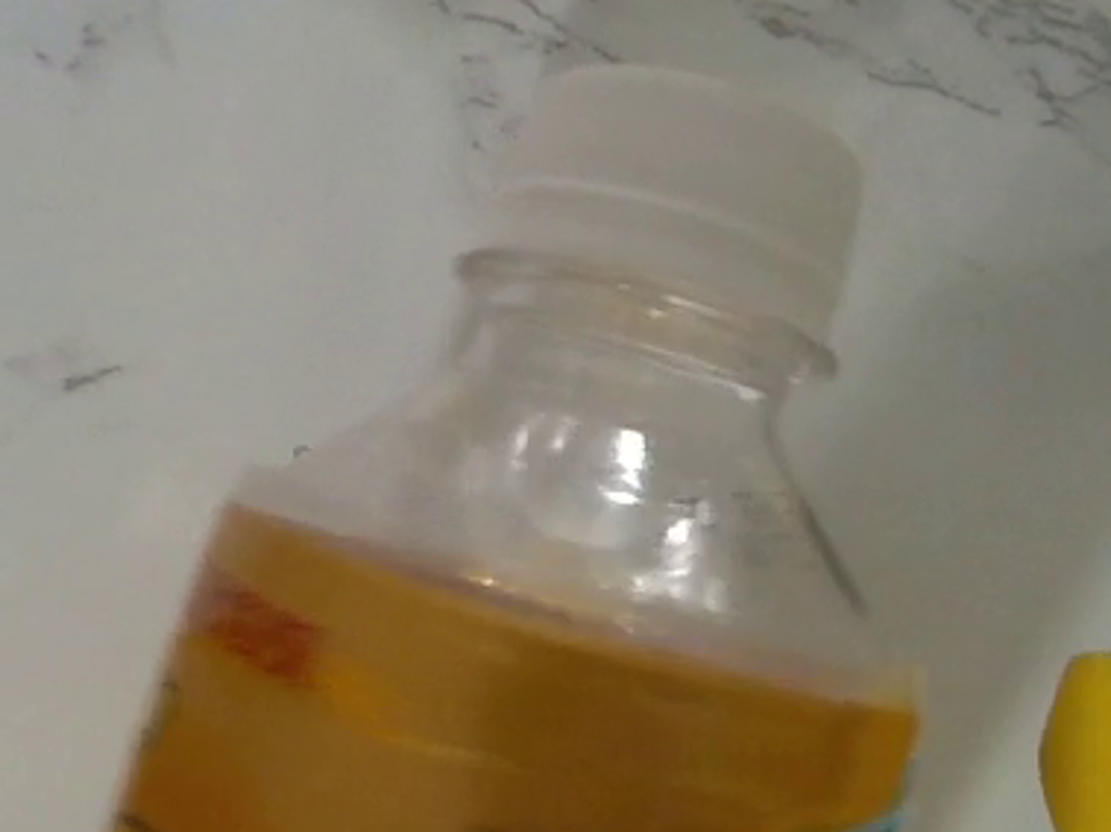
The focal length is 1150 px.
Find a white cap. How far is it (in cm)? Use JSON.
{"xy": [678, 180], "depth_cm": 12.7}
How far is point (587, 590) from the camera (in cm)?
11.6
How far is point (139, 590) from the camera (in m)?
0.124
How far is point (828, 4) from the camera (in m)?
0.129
